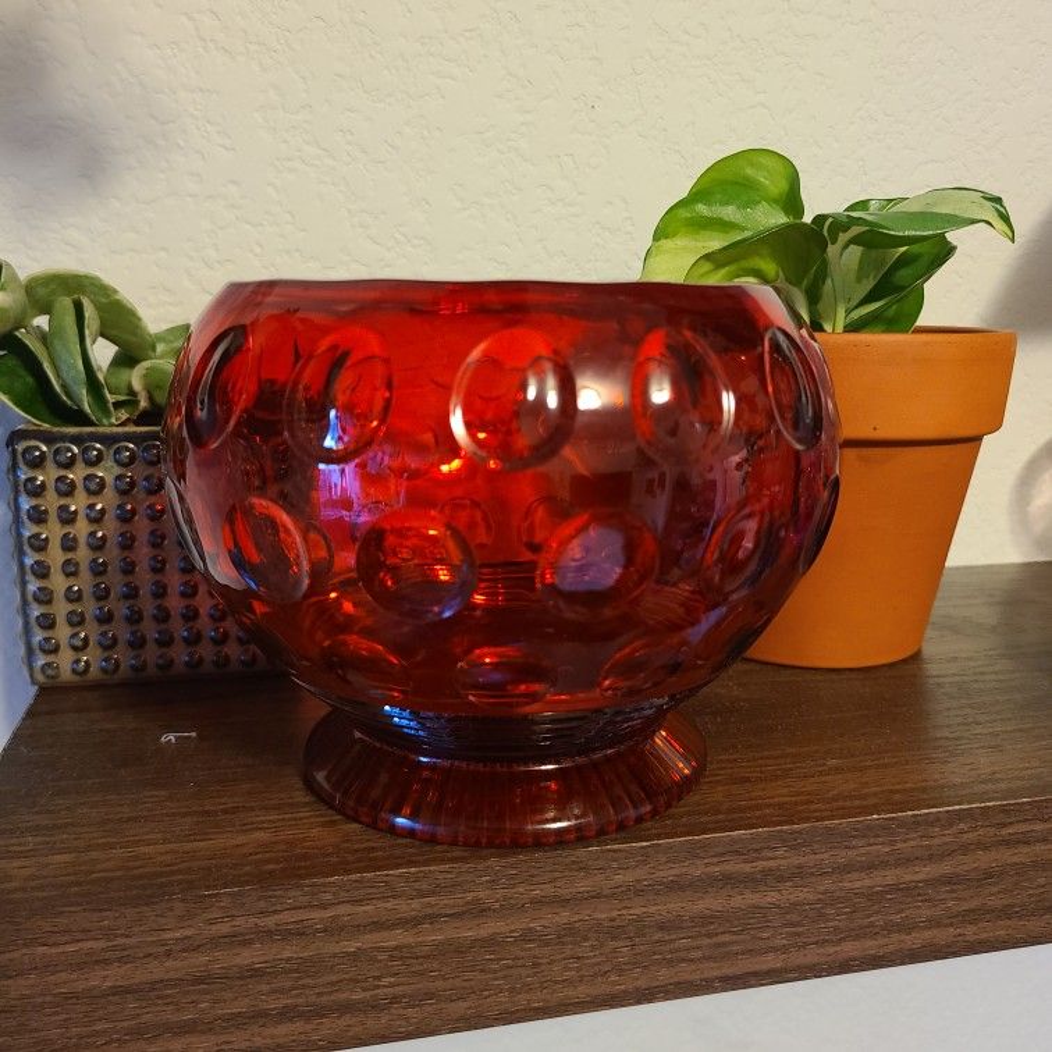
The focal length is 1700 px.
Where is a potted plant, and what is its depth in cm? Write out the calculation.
Location: (873, 383)
Opposite edges: (785, 157), (914, 650)
Apparent size = √((914 − 785)² + (650 − 157)²) = 510 px
Actual size ≈ 15.8 cm
Distance from the camera = focal length × actual size ÷ apparent size = 1700 × 15.8 ÷ 510 = 52.7 cm
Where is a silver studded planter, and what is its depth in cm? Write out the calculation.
Location: (109, 564)
Opposite edges: (42, 427), (167, 675)
Apparent size = √((167 − 42)² + (675 − 427)²) = 278 px
Actual size ≈ 8.3 cm
Distance from the camera = focal length × actual size ÷ apparent size = 1700 × 8.3 ÷ 278 = 50.8 cm
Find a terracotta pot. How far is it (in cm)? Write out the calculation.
Location: (894, 490)
Opposite edges: (832, 665), (949, 329)
Apparent size = √((949 − 832)² + (665 − 329)²) = 356 px
Actual size ≈ 11.1 cm
Distance from the camera = focal length × actual size ÷ apparent size = 1700 × 11.1 ÷ 356 = 53.0 cm
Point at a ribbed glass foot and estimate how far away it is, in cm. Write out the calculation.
Location: (503, 785)
Opposite edges: (311, 785), (695, 782)
Apparent size = √((695 − 311)² + (785 − 782)²) = 384 px
Actual size ≈ 9.7 cm
Distance from the camera = focal length × actual size ÷ apparent size = 1700 × 9.7 ÷ 384 = 42.9 cm
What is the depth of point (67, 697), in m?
0.511
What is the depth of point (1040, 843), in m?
0.450
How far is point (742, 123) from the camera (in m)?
0.627
